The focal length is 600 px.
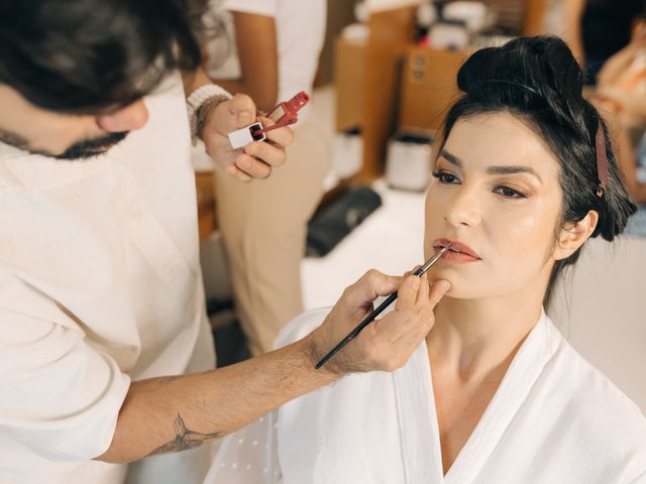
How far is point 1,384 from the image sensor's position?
2.25ft

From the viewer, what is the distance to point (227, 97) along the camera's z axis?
3.43 ft

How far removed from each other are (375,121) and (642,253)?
5.87 ft

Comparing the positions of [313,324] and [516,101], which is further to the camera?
[313,324]

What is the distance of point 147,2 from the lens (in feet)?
1.70

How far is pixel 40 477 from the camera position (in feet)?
2.83

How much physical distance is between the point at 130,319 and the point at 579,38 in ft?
8.76

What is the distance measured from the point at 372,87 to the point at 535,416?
2.11 m

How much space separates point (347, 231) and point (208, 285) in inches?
24.1

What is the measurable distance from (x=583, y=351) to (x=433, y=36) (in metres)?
2.01

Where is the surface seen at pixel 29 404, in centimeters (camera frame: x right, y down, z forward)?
(-35, 19, 71)

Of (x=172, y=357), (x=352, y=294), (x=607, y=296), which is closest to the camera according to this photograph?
(x=352, y=294)

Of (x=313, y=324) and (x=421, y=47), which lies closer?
(x=313, y=324)

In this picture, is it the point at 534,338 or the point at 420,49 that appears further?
the point at 420,49

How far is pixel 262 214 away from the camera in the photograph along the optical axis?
1611 millimetres

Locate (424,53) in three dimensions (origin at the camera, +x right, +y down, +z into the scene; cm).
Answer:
(47, -88, 279)

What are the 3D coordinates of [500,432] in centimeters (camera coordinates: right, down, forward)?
(27, 29, 92)

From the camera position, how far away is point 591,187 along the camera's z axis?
2.96ft

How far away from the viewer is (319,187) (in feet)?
5.59

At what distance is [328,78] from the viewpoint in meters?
3.38

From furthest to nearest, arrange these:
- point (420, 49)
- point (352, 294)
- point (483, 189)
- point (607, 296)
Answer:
point (420, 49) > point (607, 296) > point (483, 189) > point (352, 294)

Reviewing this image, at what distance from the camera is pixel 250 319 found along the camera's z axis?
1.73 m

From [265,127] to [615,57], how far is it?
84.7 inches
